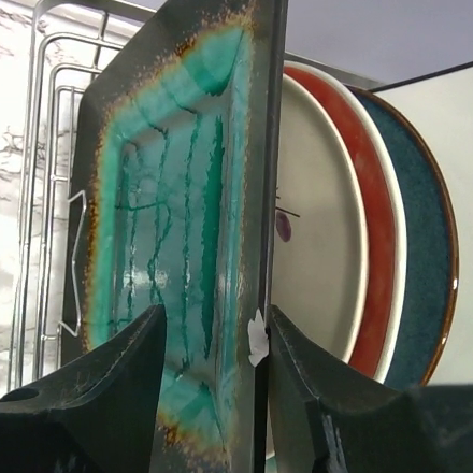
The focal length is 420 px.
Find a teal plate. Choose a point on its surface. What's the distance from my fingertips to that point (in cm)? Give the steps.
Where the fingertips would meet: pixel (212, 316), depth ≈ 14.9 cm
Teal plate: pixel (431, 223), depth ≈ 17.1 cm
Forward = object depth - fingertip depth = 17.1 - 14.9 = 2.2 cm
Right of the fingertips ≈ 8.8 cm
Down from the fingertips ≈ -3.5 cm
Total distance = √(forward² + right² + down²) = √(2.2² + 8.8² + (-3.5)²) = 9.7 cm
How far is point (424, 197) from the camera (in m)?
0.173
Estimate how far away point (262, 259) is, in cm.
12.2
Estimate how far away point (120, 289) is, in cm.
24.5
